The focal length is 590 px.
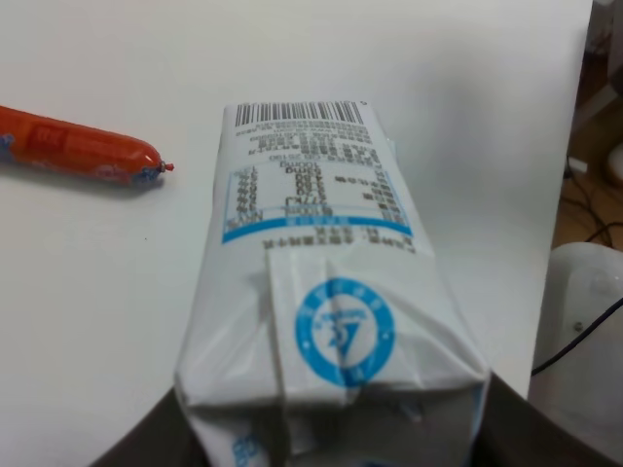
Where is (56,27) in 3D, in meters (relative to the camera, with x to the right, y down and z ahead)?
(-0.163, -0.131, 0.380)

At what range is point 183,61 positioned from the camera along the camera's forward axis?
38.4 cm

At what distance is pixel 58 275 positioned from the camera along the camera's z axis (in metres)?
0.336

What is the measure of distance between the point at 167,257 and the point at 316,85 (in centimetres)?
14.8

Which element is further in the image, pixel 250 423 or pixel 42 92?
pixel 42 92

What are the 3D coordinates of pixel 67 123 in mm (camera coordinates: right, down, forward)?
(-134, -61, 326)

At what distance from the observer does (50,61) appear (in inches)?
14.59

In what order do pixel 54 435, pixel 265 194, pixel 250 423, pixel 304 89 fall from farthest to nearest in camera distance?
pixel 304 89 → pixel 54 435 → pixel 265 194 → pixel 250 423

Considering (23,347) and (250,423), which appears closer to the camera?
(250,423)

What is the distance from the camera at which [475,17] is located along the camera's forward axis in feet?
1.381

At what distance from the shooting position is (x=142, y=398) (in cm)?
32.2

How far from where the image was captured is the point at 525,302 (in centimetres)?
36.2

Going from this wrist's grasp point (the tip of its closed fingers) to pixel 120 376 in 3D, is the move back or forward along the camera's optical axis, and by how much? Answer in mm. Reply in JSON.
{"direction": "forward", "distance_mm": 205}

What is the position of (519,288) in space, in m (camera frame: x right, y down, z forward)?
(0.125, 0.033, 0.363)

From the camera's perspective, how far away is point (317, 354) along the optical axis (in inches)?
3.03

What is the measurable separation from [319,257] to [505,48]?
37.8 cm

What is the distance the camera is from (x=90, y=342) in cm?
32.8

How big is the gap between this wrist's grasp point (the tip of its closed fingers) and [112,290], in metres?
0.247

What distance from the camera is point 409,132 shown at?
381mm

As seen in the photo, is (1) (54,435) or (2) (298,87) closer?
(1) (54,435)

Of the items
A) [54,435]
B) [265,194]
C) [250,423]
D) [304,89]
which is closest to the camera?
[250,423]

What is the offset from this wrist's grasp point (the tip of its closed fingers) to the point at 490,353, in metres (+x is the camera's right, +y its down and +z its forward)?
(0.099, 0.042, 0.228)

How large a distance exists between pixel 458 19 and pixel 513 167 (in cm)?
11.6

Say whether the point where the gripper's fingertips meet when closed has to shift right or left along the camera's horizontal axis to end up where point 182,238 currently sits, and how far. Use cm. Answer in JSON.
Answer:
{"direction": "left", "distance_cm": 8.1}

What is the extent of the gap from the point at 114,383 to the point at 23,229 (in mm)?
103

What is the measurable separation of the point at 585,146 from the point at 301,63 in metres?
0.827

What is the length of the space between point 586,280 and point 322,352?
0.516m
